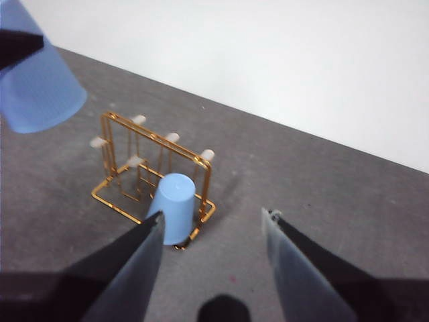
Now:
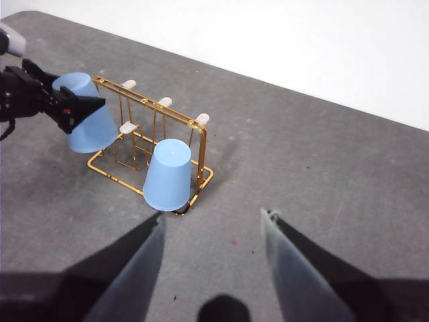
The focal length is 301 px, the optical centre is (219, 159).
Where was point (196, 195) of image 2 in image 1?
[196, 229]
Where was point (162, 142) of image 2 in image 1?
[168, 176]
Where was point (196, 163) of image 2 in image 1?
[199, 197]
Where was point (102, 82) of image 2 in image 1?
[113, 117]
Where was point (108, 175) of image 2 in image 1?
[111, 206]
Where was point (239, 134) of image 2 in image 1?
[242, 170]
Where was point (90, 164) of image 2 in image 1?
[94, 194]
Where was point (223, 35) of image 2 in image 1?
[229, 76]
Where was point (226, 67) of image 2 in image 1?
[231, 104]
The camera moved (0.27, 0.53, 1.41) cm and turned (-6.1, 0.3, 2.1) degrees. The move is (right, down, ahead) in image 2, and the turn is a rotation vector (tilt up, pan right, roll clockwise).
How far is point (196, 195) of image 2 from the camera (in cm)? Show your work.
In image 1: (196, 229)
Lens distortion: small
Without the rotation = (196, 229) rotated by (6.1, -0.3, -2.1) degrees = (197, 197)
Disparity in y = 197 - 195 = 2 px, too small to triangulate
Estimated depth ≈ 57.9 cm
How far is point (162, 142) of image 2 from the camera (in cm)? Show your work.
In image 1: (168, 176)
Lens distortion: small
Without the rotation = (168, 176) rotated by (6.1, -0.3, -2.1) degrees = (166, 146)
Disparity in x = 166 - 162 = 4 px, too small to triangulate
Estimated depth ≈ 46.4 cm
